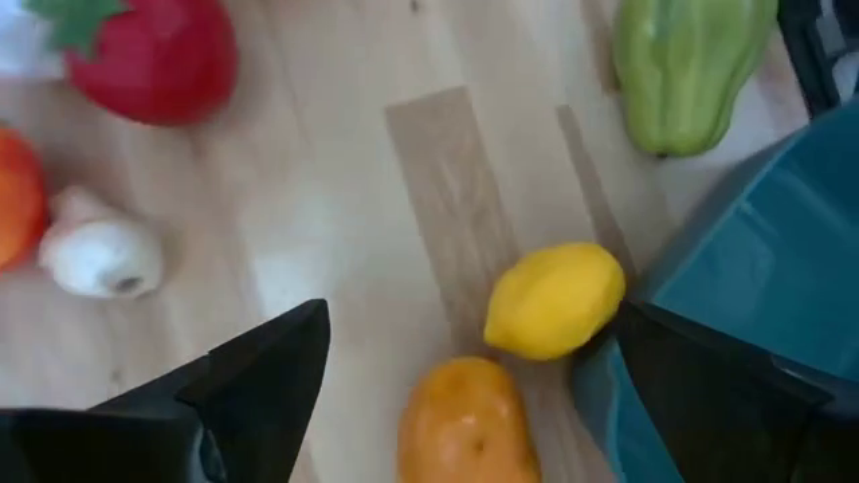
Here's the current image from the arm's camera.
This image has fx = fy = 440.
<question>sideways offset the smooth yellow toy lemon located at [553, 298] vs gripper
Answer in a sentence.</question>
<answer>Lining my fingers up with the smooth yellow toy lemon located at [553, 298] takes a sideways move of 1.6 in to the right.</answer>
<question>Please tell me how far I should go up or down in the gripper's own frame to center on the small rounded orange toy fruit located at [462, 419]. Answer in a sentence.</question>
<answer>The gripper's vertical error to the small rounded orange toy fruit located at [462, 419], expressed in its own frame, is 2.7 in down.</answer>
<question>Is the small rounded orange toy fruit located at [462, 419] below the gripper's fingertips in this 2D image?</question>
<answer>Yes.</answer>
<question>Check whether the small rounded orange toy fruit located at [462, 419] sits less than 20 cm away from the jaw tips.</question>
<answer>yes</answer>
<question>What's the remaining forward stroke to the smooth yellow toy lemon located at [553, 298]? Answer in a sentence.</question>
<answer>The fingertips would draw level with the smooth yellow toy lemon located at [553, 298] after a forward move of 2.8 in.</answer>
